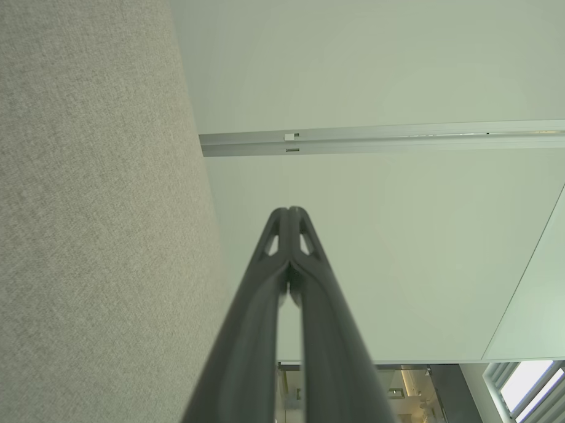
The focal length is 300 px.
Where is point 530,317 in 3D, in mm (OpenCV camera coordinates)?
(914, 393, 1091)

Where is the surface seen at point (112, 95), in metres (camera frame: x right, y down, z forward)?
(-0.127, -0.088, 0.218)

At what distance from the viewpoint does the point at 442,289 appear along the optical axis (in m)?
1.024

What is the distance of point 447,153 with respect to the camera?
0.763 metres

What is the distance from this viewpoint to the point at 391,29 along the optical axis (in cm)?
60.8

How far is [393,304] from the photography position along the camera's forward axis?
1057 millimetres

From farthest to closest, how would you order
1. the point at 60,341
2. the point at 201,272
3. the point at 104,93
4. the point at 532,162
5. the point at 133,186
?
the point at 532,162 > the point at 201,272 > the point at 133,186 > the point at 104,93 > the point at 60,341

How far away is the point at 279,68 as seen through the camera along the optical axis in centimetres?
65.4

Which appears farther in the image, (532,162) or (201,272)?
(532,162)

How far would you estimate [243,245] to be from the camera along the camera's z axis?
0.963 m

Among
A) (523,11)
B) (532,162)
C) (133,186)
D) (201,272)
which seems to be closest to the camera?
(133,186)

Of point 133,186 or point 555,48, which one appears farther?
point 555,48

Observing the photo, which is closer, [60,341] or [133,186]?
[60,341]

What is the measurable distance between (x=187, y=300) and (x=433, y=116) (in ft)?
2.228

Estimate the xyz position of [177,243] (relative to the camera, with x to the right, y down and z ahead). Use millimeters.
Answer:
(-114, 35, 330)

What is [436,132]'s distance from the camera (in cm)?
72.9

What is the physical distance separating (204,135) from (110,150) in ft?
1.841

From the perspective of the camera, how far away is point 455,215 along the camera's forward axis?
0.866 meters

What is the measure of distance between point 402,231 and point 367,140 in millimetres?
327

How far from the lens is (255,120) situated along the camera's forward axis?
28.51 inches

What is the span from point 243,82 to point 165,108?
16.42 inches

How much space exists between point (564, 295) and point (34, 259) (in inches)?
56.90

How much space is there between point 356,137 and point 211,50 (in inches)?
15.49
